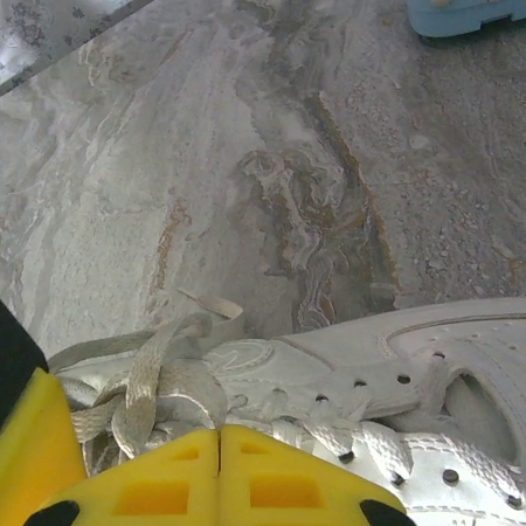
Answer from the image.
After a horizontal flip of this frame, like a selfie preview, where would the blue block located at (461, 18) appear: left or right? left
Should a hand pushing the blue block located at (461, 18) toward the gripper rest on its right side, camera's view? yes
